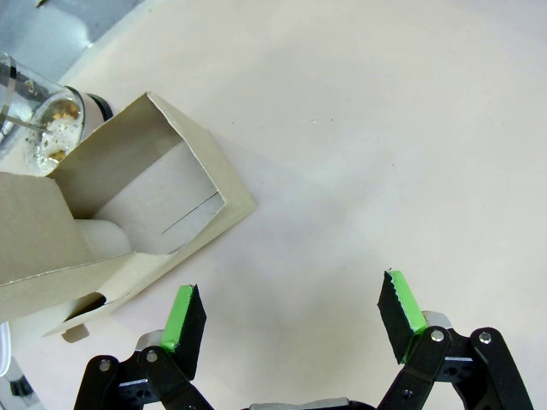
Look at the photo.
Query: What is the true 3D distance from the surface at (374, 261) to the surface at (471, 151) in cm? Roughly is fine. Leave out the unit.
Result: 12
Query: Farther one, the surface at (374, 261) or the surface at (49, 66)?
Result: surface at (49, 66)
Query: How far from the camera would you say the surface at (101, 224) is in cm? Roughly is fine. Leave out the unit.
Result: 24
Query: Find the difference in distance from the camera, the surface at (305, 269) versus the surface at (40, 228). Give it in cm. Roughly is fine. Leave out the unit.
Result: 10
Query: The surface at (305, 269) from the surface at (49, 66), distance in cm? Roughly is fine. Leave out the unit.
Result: 39
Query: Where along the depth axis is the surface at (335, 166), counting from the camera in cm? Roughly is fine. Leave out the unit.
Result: 24
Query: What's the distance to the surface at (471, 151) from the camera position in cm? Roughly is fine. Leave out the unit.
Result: 22
